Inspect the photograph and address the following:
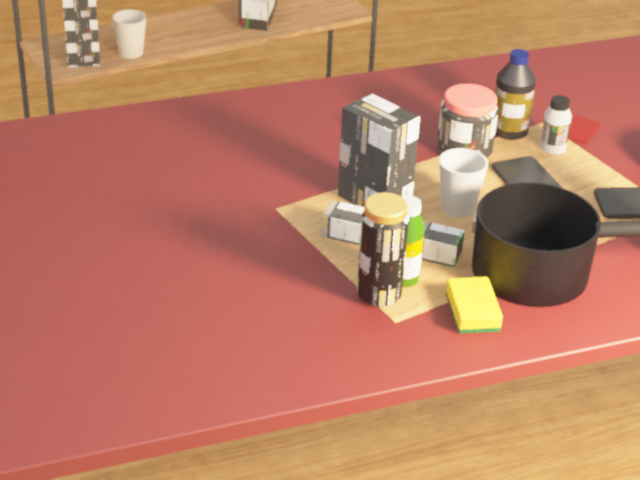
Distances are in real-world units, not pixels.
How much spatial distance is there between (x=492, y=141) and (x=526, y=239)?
0.23m

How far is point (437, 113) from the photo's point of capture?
2.23 m

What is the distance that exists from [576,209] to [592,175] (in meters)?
0.23

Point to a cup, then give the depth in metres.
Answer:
(461, 181), 1.924 metres

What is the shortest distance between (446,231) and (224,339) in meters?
0.37

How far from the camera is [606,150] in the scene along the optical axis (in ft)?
7.05

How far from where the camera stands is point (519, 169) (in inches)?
81.66

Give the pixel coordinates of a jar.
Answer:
(382,249)

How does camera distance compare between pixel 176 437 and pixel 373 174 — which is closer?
pixel 176 437

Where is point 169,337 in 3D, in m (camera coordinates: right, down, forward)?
(-0.197, 0.127, 1.723)

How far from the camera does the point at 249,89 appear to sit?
2272 millimetres

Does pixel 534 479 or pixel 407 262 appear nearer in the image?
pixel 407 262

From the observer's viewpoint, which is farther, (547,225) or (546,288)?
(547,225)

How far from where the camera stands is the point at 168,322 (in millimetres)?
1749

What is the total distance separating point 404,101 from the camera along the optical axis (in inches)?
88.85

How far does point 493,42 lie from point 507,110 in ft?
7.38

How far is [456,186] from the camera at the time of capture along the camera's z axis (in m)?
1.93

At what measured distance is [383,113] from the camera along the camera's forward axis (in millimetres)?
1908

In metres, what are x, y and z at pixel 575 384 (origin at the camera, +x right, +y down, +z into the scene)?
(0.573, 0.324, 2.960)
